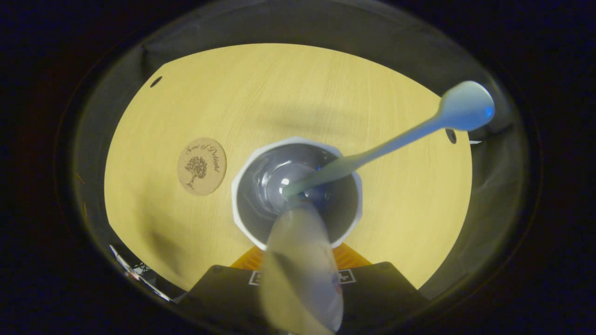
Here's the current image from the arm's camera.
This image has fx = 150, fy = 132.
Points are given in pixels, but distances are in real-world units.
| pixel column 409, row 151–pixel column 277, row 95 distance | 234 millimetres. |
| distance from camera to pixel column 236, row 256 | 172 millimetres. |
| d(pixel column 195, row 77, pixel column 405, row 224) | 520 millimetres. |
| camera depth of pixel column 328, row 115 | 200 millimetres. |
